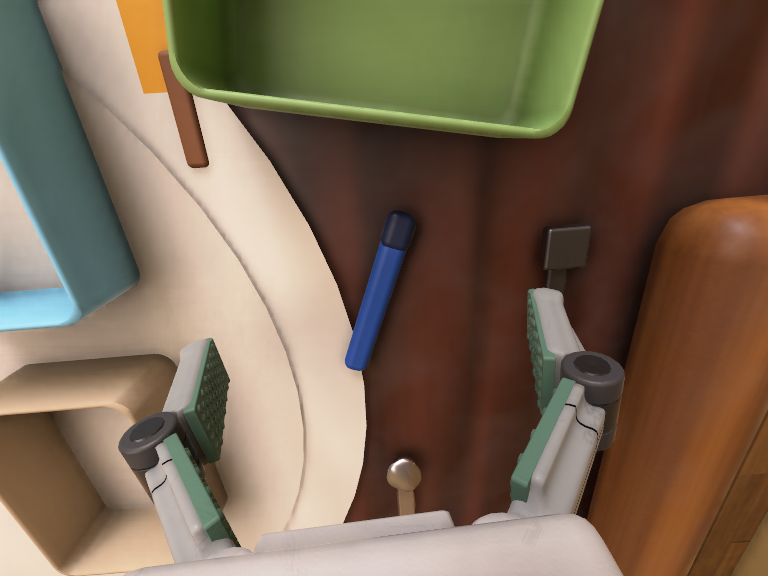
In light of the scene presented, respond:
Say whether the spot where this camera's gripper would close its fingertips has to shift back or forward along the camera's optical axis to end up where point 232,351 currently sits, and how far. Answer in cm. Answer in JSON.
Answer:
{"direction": "forward", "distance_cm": 3.8}

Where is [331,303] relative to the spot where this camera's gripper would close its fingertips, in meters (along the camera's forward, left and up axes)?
(0.029, 0.023, 0.013)

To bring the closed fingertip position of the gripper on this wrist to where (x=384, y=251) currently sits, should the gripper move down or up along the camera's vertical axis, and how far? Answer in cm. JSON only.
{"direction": "up", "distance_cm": 4.0}

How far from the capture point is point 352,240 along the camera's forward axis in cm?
17.6

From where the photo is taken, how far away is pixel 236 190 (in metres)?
0.161

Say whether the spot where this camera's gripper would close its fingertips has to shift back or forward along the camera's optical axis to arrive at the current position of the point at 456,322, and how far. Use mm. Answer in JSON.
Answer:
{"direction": "forward", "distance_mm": 41}

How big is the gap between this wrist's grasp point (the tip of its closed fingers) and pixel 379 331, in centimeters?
4.2

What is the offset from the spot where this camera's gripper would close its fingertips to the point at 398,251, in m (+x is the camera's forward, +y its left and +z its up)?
(0.012, -0.012, 0.040)

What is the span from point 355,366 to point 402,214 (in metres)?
0.090

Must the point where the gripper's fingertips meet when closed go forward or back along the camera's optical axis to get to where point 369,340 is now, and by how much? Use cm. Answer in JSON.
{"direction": "forward", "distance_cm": 3.3}

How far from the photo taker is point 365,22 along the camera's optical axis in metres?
0.137

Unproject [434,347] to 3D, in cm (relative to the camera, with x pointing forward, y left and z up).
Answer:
(20.4, -3.0, -3.5)

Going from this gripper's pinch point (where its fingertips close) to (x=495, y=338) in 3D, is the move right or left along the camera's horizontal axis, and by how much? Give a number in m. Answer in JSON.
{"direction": "right", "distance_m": 0.071}

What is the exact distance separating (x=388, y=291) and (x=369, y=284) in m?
0.010

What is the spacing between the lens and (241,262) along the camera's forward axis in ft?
0.575

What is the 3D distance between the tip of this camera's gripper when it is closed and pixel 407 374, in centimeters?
6.6

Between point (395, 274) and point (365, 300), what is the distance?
0.85 inches

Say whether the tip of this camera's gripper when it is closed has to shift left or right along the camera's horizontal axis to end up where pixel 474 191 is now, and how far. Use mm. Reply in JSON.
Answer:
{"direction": "right", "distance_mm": 50}

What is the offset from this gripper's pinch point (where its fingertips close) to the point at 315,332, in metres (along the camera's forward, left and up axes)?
(0.036, 0.033, -0.003)

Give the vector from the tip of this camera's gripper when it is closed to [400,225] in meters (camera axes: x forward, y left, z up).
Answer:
(0.006, -0.013, 0.051)
